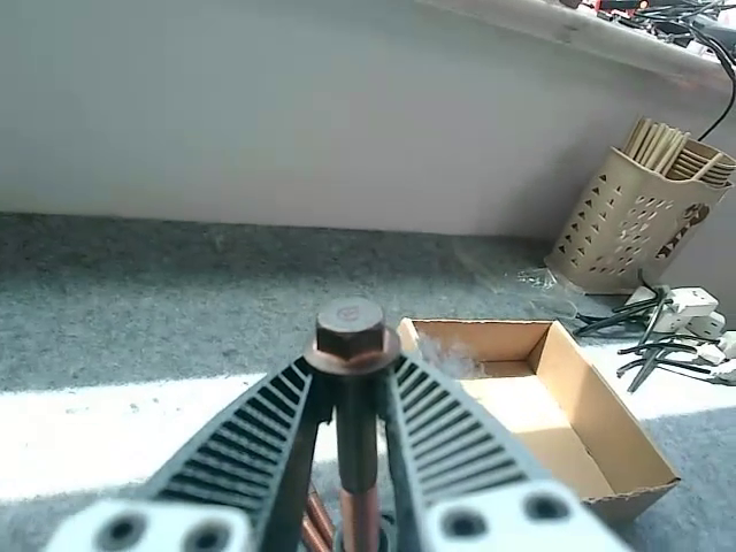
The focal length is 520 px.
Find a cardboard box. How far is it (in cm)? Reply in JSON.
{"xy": [541, 388], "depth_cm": 44.3}
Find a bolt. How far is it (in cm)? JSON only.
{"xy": [351, 327], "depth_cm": 11.2}
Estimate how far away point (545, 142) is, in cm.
58.1
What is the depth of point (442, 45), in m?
0.467
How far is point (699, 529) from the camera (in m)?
0.370
